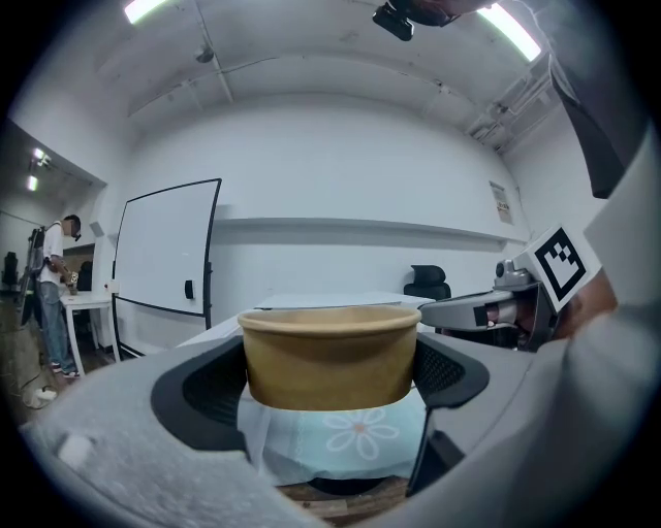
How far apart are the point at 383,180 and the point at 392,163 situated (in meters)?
0.248

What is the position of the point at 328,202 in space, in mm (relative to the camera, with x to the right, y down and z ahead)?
(-14, -432, 1095)

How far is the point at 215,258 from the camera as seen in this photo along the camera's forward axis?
109.5 cm

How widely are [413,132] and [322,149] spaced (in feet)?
3.642

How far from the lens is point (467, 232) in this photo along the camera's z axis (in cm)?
125.4

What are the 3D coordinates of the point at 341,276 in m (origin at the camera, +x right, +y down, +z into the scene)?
(0.079, 0.117, 1.176)

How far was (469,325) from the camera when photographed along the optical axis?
11.6 cm

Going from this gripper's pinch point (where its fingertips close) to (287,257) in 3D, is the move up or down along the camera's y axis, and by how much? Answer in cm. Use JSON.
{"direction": "up", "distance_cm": 8.6}

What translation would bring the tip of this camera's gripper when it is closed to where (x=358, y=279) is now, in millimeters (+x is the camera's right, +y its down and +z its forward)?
(208, 89, 1076)

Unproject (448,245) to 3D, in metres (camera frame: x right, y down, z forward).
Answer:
(1.155, -0.154, 1.314)

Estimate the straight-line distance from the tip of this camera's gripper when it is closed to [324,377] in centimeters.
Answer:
5.9

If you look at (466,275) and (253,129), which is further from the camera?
(466,275)

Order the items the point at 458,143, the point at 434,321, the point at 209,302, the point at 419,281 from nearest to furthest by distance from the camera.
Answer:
the point at 434,321
the point at 209,302
the point at 419,281
the point at 458,143

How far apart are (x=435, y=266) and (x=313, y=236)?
3.426 feet

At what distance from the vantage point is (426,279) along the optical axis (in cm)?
110.1

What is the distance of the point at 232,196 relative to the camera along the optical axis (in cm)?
103.1

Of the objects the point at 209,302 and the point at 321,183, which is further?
the point at 321,183

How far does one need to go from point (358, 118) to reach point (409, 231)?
1285 millimetres

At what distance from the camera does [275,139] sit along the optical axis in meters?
1.130

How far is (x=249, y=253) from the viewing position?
1.130 metres

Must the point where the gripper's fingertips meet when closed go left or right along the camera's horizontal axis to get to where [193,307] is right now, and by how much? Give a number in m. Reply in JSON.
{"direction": "left", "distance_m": 0.840}

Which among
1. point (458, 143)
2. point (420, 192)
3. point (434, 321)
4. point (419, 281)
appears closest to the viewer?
point (434, 321)

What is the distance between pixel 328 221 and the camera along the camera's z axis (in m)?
1.129

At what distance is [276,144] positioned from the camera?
112.3 cm

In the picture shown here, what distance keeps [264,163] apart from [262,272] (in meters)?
0.887

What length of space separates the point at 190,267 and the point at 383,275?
136.4 centimetres
